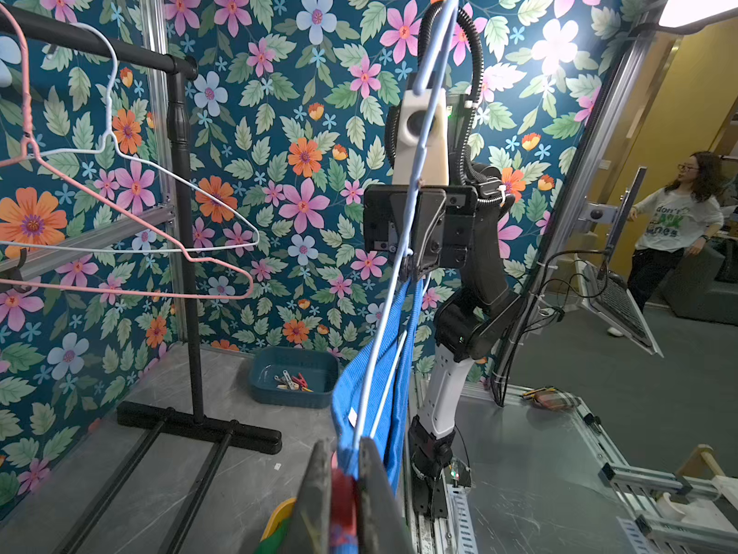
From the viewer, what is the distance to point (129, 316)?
2.536 ft

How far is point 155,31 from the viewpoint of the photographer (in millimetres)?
691

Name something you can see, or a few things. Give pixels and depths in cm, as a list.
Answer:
- red clothespin (344,498): 6.9 cm

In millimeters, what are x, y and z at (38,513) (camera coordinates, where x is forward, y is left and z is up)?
(518, 601, -401)

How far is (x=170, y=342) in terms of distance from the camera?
0.97 metres

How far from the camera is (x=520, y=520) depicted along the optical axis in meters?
0.69

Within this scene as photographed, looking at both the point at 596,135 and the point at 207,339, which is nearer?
the point at 596,135

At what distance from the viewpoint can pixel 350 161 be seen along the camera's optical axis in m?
0.81

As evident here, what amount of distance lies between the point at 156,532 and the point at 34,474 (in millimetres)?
293

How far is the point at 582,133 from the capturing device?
0.76 meters

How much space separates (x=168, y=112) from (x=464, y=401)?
1001 millimetres

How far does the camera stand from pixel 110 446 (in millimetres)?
645

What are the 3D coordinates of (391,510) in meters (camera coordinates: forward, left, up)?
(0.066, -0.005, -0.046)

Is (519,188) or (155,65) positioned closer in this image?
(155,65)

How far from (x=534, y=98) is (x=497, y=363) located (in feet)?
2.30

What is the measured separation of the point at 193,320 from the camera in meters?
0.59

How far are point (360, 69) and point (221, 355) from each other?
867 millimetres

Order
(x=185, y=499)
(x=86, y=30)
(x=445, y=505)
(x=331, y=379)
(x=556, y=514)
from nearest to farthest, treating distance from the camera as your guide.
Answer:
(x=86, y=30) → (x=185, y=499) → (x=445, y=505) → (x=556, y=514) → (x=331, y=379)
